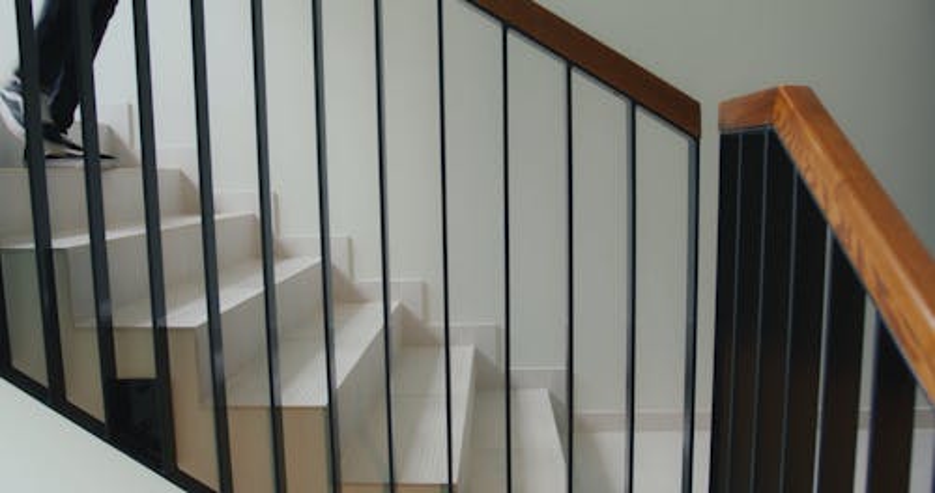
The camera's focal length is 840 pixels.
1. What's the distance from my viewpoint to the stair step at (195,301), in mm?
2613 millimetres
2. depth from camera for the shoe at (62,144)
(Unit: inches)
113.9 inches
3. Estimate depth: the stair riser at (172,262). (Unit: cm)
292.6 centimetres
